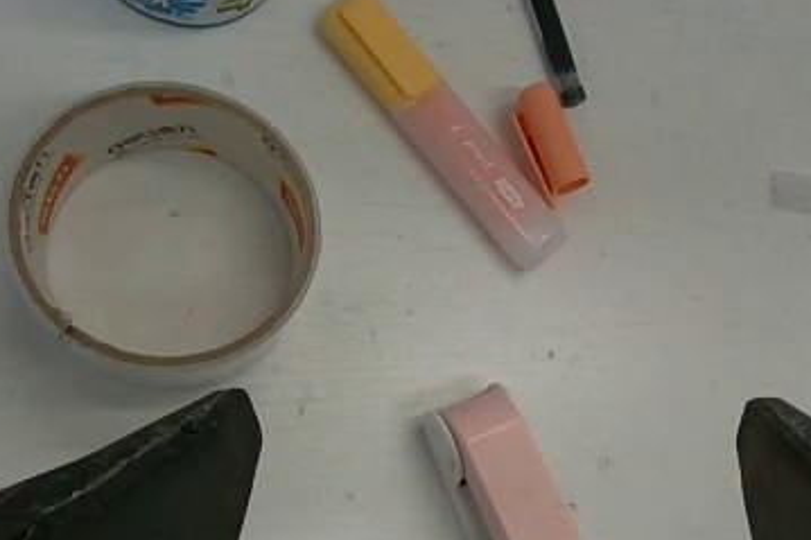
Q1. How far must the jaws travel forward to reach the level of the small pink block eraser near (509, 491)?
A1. 5.1 cm

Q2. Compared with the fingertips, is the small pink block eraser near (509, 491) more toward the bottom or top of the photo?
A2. bottom

